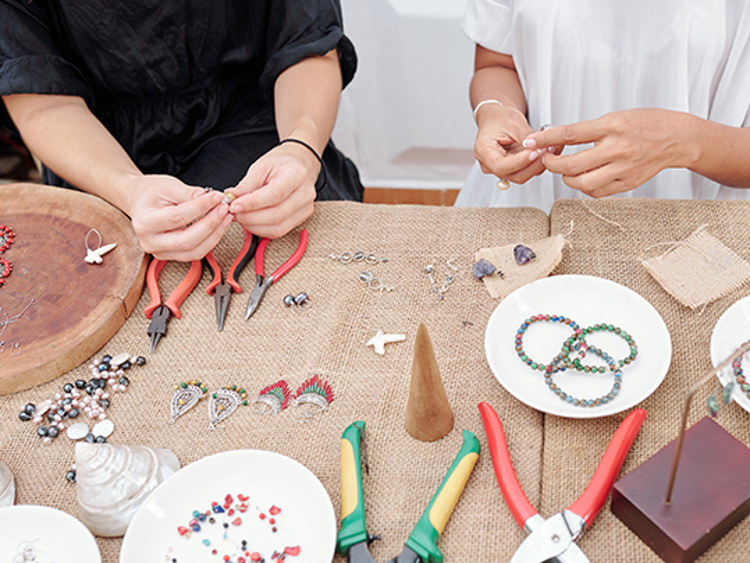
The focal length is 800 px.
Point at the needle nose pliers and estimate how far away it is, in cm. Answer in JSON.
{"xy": [233, 276], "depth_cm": 80.2}
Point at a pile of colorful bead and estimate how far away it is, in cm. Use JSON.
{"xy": [82, 397], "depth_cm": 71.7}
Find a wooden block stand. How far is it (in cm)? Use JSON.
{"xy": [695, 494], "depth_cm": 57.6}
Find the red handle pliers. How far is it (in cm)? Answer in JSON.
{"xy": [547, 531], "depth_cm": 58.3}
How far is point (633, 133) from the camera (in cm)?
79.7
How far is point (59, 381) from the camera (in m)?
0.74
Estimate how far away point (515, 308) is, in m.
0.74
